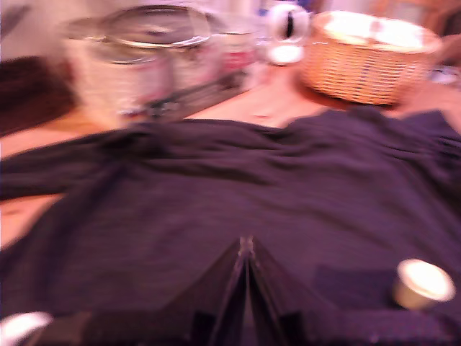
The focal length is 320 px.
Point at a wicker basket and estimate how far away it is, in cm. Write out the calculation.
Position in the image: (367, 61)
Edges: (304, 49), (428, 69)
Size in the image = sqrt((428 - 304)^2 + (69 - 49)^2) = 126 px
Physical size: about 22.1 cm
Distance = focal length * physical size / size in the image = 320 * 22.1 / 126 = 56.1 cm
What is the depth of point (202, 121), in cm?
49.4
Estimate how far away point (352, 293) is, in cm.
32.5
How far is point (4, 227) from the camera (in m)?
0.364
